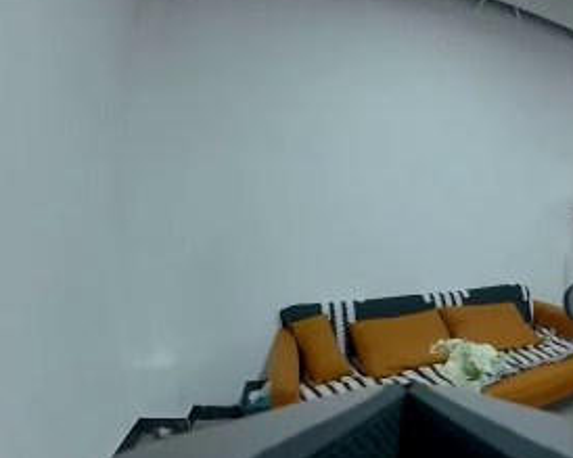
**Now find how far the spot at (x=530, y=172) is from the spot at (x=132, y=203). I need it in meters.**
2.35

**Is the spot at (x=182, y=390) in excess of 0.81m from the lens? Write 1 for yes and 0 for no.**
1

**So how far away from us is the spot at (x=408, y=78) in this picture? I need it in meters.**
1.64

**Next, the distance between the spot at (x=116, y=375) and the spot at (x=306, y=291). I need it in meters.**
1.02

